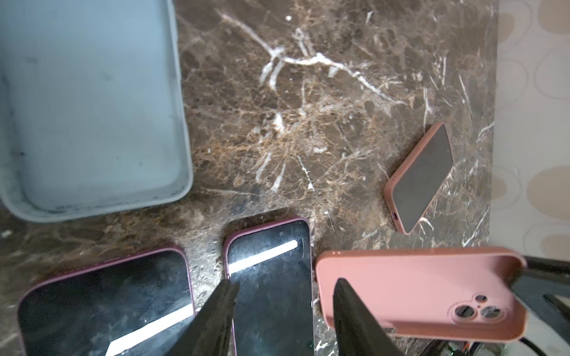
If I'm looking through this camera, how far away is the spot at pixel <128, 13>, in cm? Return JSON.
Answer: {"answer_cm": 10.5}
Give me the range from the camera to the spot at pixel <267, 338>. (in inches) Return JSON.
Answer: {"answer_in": 6.3}
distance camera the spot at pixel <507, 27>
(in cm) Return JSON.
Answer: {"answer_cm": 43.2}
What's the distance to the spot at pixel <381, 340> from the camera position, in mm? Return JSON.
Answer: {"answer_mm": 61}
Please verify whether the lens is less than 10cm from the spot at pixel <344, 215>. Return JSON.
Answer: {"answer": false}
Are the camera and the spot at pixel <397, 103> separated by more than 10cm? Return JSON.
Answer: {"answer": true}
